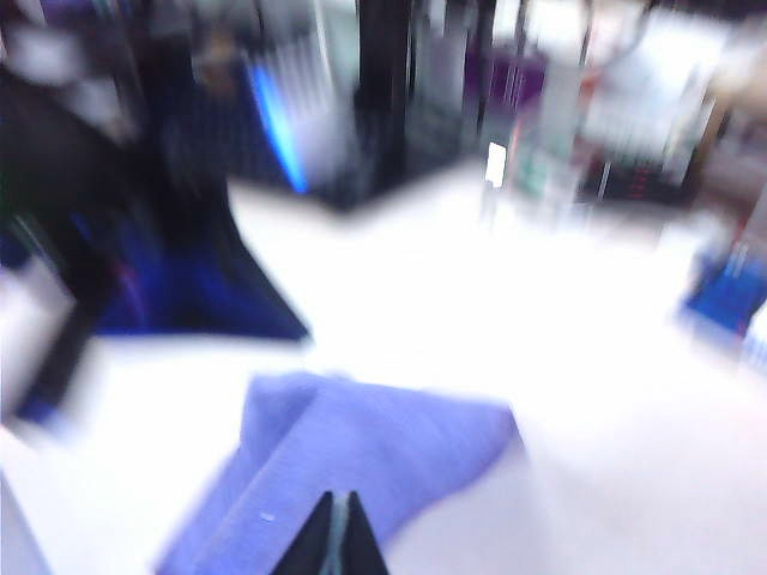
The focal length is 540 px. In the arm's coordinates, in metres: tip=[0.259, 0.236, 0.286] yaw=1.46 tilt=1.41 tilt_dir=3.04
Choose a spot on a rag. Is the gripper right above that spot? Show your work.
Rag: pixel (360, 457)
Where the gripper would land: below the picture
Error right in the picture ~ -0.017 m
Error up in the picture ~ 0.138 m
Picture right, in the arm's axes = (cos(yaw), sin(yaw)) = (cos(1.46), sin(1.46)) = (0.111, 0.994)
Picture up, in the arm's axes = (-sin(yaw), cos(yaw)) = (-0.994, 0.111)
Move = error right * picture right + error up * picture up = -0.017 * (0.111, 0.994) + 0.138 * (-0.994, 0.111) = (-0.139, -0.002) m
Target = tip + move = (0.259, 0.236) + (-0.139, -0.002) = (0.120, 0.234) m
Distance to move = sqrt((-0.139)**2 + (-0.002)**2) = 0.139 m
Lined up (within 0.02 m)? 0.139 >= 0.02, so no
